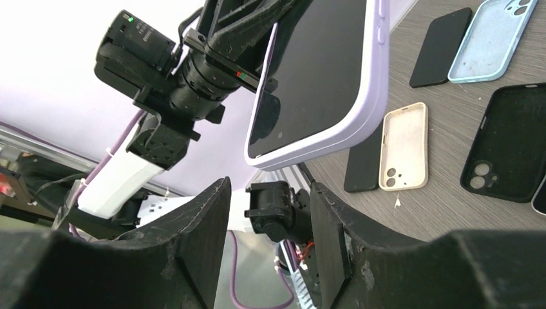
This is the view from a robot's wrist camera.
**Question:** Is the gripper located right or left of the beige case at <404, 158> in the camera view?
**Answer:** Left.

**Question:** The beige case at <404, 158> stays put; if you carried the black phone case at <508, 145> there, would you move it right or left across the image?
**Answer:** Left.

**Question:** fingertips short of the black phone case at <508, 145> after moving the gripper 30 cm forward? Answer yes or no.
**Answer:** No.

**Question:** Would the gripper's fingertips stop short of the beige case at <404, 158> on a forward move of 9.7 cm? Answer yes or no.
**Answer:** Yes.

